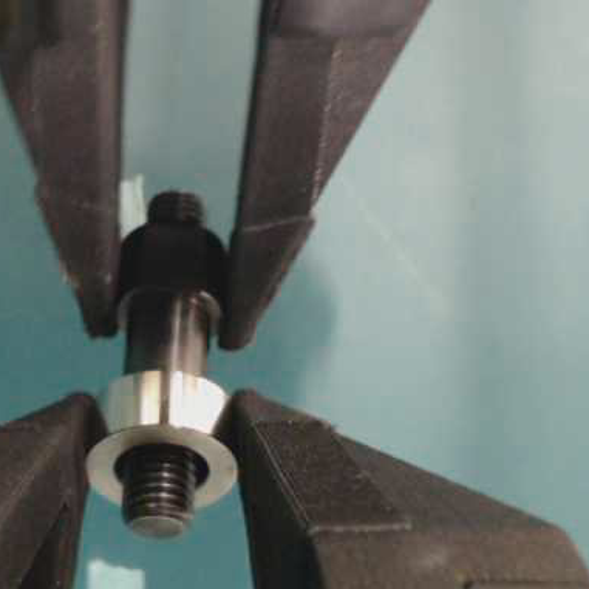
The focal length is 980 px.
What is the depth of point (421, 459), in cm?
22.0
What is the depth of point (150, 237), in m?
0.140
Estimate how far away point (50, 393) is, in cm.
21.8
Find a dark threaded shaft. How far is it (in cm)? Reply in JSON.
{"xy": [161, 470], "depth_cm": 14.1}
